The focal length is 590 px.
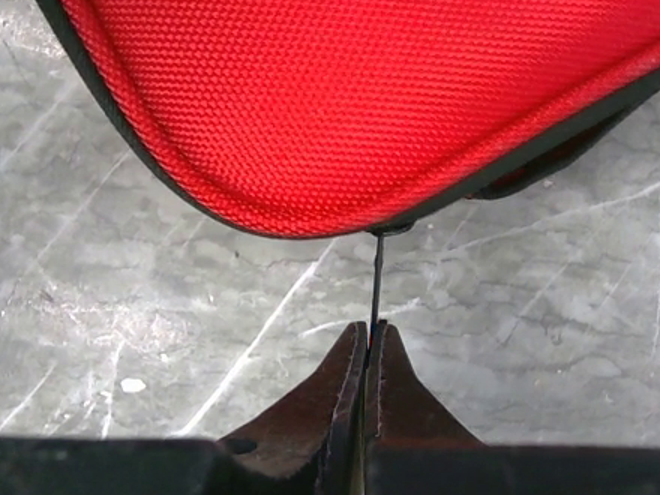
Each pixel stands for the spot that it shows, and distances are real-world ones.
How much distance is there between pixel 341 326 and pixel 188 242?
0.063m

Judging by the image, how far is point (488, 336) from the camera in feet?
0.726

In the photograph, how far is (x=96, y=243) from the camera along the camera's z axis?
0.717 feet

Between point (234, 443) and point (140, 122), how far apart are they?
70mm

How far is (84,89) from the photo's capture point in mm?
215

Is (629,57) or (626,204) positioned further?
(626,204)

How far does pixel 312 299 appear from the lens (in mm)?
220

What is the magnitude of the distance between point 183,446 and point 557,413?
220mm

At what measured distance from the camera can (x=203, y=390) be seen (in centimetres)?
22.2

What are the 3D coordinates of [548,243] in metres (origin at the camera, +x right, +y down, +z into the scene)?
(0.084, -0.001, 0.219)

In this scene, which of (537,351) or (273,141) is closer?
(273,141)

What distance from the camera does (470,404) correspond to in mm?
223

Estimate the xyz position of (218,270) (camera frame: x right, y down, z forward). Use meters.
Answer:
(-0.040, 0.009, 0.219)

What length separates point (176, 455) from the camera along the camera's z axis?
0.034 m

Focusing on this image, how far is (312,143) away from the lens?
0.118 meters

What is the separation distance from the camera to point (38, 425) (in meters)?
0.223

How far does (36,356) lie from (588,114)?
0.656ft

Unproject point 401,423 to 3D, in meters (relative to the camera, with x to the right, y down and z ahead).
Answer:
(0.010, 0.025, 0.083)

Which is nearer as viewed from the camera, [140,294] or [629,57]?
[629,57]

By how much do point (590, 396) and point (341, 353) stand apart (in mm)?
149

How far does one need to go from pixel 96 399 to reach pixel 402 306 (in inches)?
4.60
